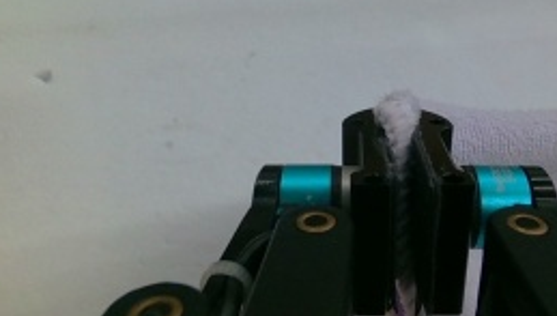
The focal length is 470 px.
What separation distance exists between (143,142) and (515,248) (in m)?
0.149

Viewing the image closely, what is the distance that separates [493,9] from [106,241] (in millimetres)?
252

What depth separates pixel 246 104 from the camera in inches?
7.96

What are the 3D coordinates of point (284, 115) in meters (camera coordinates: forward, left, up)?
(0.202, -0.003, 0.019)

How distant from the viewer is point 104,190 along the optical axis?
0.564ft

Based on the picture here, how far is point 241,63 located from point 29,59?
8.5 cm

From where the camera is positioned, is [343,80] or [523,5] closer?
[343,80]

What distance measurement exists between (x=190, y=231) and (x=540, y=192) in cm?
11.8

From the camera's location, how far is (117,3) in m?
0.229

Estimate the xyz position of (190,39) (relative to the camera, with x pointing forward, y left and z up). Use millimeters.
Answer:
(221, 40, 55)

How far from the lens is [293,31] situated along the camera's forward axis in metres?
0.235

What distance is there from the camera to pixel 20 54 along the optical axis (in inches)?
7.98

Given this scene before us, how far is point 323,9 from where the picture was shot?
0.249m

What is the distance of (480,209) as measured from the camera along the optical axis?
7.8 cm

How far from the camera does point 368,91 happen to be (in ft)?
0.711

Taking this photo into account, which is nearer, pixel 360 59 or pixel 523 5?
pixel 360 59

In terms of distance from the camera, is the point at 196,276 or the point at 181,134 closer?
the point at 196,276

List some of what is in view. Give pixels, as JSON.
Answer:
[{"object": "towel", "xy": [398, 121]}]
